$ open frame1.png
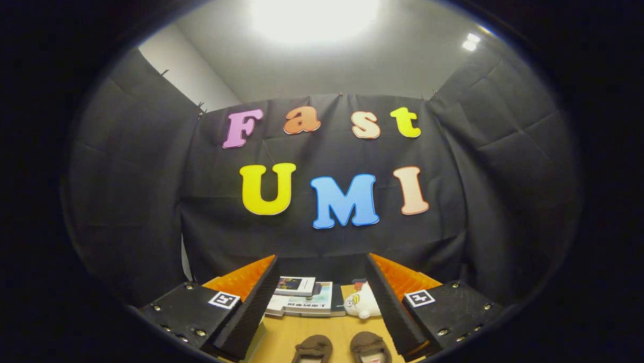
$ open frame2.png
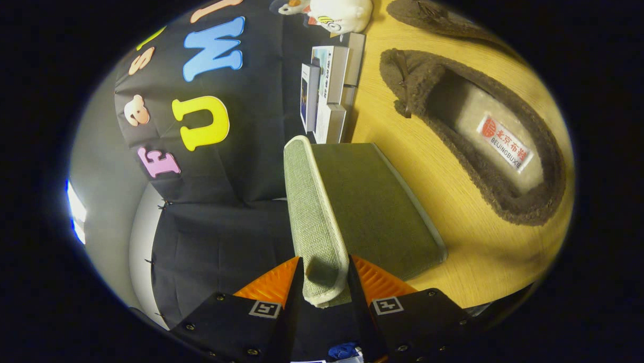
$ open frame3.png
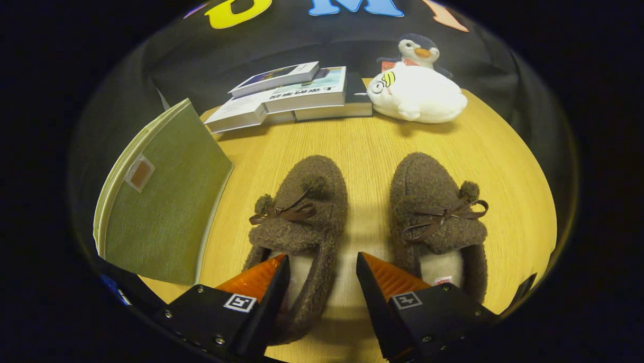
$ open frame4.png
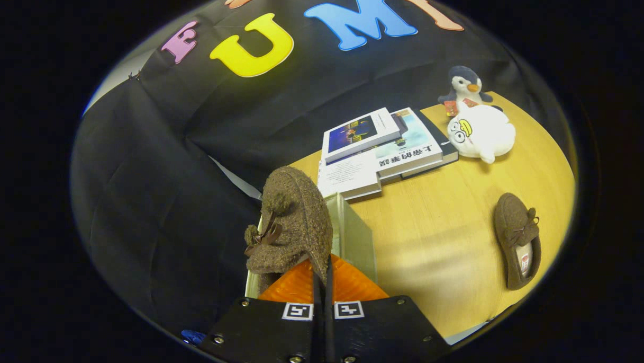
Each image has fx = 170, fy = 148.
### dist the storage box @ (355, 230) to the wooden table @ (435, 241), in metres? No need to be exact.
0.18m

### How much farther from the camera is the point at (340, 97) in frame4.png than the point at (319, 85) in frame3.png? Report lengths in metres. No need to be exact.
0.32m

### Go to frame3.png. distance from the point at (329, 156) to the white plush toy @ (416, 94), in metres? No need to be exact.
0.20m

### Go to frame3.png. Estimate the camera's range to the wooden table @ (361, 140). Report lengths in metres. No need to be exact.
0.28m

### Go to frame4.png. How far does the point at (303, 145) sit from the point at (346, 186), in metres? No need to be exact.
0.49m

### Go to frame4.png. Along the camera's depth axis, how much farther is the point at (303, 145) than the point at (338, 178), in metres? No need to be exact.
0.39m

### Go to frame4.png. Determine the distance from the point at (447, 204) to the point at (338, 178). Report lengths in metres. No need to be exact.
0.27m

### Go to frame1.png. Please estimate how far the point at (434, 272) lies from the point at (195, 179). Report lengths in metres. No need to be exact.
1.63m

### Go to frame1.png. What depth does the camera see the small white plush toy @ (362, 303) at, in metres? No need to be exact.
0.41m

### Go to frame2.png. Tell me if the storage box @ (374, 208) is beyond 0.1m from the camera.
yes

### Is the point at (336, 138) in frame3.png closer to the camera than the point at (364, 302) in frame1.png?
yes

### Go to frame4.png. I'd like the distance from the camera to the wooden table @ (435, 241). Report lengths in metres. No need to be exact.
0.27m

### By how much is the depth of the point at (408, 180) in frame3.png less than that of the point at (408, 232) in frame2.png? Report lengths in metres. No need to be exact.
0.04m

